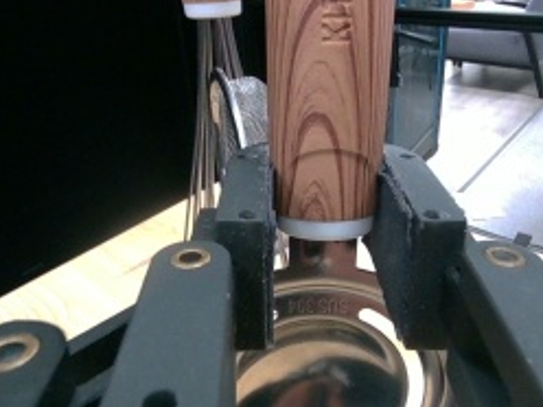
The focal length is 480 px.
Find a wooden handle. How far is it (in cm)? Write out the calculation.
Pixel: (333, 49)
Edge pixels: (268, 75), (388, 75)
Apparent span = 388 − 268 = 120 px
Physical span ≈ 2.3 cm
Distance from the camera = focal length × physical span / apparent span = 480 × 2.3 / 120 = 9.2 cm
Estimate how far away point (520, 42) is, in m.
2.96
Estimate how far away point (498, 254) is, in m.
0.07
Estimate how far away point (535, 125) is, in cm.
256.7
